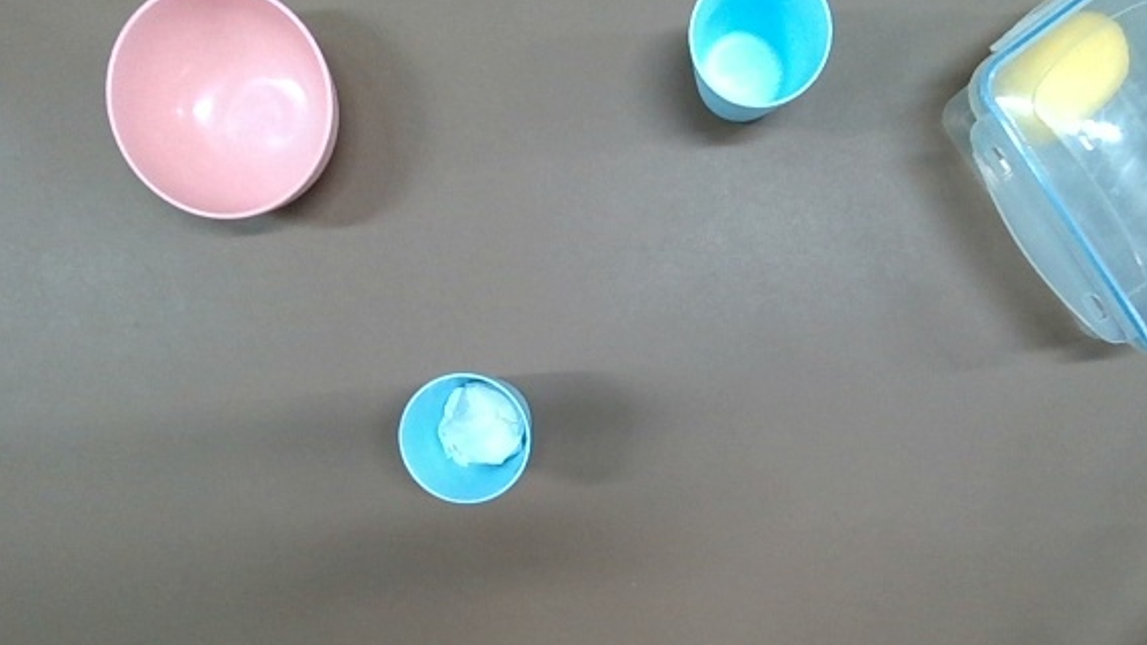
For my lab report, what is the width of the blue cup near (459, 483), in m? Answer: 0.083
